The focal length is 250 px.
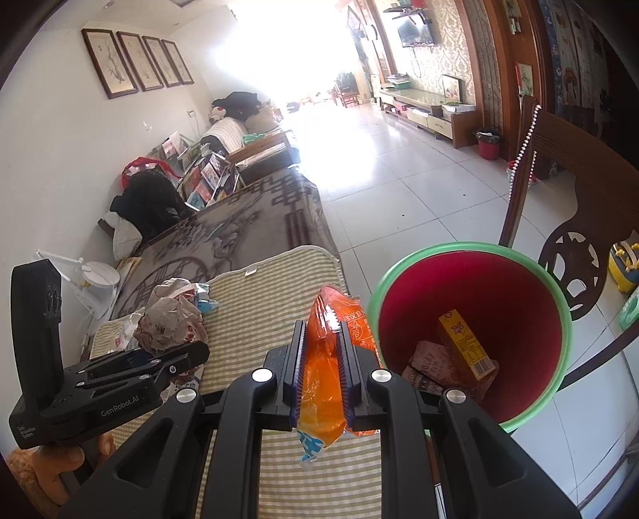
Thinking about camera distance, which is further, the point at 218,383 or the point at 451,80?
the point at 451,80

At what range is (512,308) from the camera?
0.876 ft

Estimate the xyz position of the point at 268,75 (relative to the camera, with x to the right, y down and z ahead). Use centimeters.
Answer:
(-85.5, -325.7, 312.2)

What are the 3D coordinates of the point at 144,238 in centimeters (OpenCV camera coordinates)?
(-72.7, -12.8, 82.6)

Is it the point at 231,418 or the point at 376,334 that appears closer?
the point at 231,418

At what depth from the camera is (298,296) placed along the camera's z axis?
0.378 meters

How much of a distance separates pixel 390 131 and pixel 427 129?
479 millimetres

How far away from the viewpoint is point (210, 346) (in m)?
0.367

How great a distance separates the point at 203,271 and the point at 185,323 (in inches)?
15.27

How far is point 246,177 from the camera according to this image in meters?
2.000

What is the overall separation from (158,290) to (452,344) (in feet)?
1.290

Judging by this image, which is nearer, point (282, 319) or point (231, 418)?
point (231, 418)

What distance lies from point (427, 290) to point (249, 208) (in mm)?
506

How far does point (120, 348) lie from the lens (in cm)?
38.1

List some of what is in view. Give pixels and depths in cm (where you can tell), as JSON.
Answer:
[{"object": "yellow carton", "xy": [465, 345], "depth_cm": 31.6}, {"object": "wad", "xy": [172, 319], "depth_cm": 16.0}, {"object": "dark wooden chair", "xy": [574, 223]}, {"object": "orange snack wrapper", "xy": [323, 359], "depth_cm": 11.3}]

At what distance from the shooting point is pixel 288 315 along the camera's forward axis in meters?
0.360

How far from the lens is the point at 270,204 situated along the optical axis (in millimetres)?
614

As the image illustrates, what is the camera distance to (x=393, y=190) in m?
1.764
